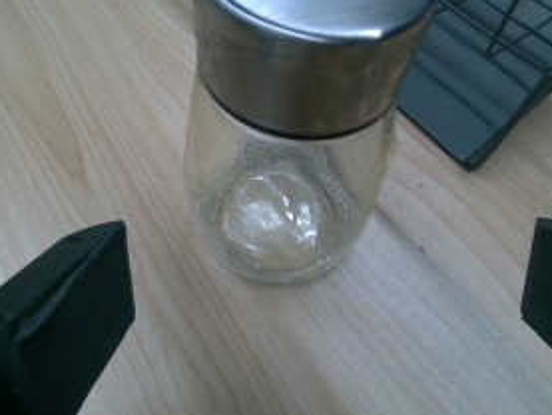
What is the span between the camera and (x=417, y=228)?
177mm

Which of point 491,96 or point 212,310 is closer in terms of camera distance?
point 212,310

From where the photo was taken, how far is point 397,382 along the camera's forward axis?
0.484ft

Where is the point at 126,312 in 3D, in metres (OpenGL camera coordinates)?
(-0.030, -0.021, -0.089)

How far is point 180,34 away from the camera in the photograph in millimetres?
221

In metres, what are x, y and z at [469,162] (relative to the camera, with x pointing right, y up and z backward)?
(0.086, 0.020, -0.190)

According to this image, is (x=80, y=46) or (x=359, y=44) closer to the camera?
(x=359, y=44)

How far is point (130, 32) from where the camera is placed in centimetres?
21.9

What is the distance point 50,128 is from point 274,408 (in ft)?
0.476

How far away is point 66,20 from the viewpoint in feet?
0.721

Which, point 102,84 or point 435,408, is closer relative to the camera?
point 435,408

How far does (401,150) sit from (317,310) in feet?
0.279

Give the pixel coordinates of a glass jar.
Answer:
[289,166]

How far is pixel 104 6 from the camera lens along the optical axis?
22.7 cm

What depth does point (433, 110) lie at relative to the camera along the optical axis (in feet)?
0.667

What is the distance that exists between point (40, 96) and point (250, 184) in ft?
0.439

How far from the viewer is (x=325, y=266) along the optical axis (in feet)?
0.514

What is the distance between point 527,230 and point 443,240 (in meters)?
0.039
